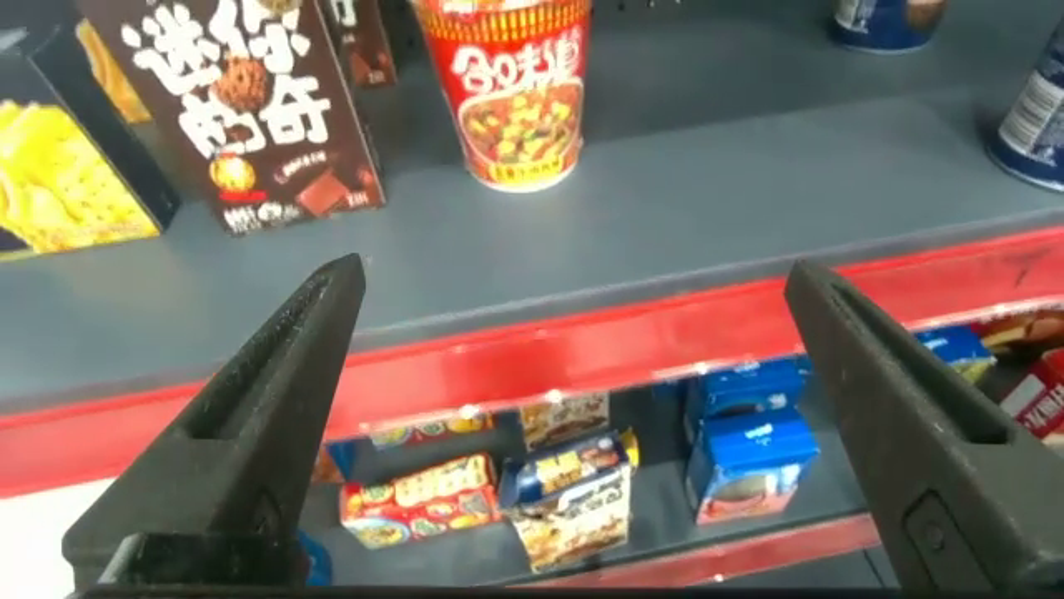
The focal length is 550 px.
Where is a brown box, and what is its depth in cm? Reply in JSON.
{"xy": [226, 60], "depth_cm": 22.8}
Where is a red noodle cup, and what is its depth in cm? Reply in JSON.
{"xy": [507, 44], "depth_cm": 23.0}
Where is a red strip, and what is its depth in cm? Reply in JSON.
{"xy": [610, 348], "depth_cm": 24.3}
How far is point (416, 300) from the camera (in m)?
0.250
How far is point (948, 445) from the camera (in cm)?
7.8
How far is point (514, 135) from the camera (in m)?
0.268
